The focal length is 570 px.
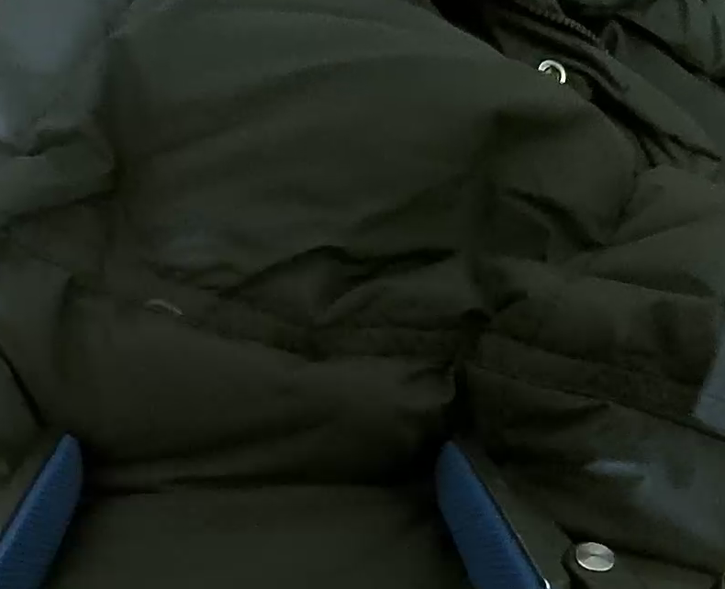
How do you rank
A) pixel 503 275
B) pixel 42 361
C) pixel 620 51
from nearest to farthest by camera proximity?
pixel 42 361 < pixel 503 275 < pixel 620 51

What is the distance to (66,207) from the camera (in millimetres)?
96

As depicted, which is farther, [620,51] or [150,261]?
[620,51]

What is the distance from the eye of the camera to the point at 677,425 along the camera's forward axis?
0.296ft

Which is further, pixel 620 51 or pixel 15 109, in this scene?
pixel 620 51

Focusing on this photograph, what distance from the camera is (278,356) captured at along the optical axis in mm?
100

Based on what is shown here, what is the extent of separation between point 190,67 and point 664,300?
101mm

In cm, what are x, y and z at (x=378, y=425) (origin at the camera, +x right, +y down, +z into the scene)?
(0.3, 2.4, 10.3)

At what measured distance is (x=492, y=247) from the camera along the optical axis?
0.115 m

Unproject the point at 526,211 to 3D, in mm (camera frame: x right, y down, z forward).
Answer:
(35, -17, 116)

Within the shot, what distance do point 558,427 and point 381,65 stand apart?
0.078 meters

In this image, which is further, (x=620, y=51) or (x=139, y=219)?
(x=620, y=51)

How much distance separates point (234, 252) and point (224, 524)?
0.162 ft

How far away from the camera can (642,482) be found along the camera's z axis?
8.8 centimetres

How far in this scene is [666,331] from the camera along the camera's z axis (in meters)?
0.093

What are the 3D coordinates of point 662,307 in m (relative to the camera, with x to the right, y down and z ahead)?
(0.056, 0.002, 0.095)

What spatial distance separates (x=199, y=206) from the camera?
10.0 centimetres

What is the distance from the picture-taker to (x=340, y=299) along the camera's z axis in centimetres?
10.4

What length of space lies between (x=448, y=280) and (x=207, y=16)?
73mm

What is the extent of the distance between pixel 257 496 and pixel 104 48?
98 mm

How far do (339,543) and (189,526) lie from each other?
0.027m

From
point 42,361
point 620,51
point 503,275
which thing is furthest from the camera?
point 620,51

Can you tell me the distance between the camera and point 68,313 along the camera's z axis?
0.093m
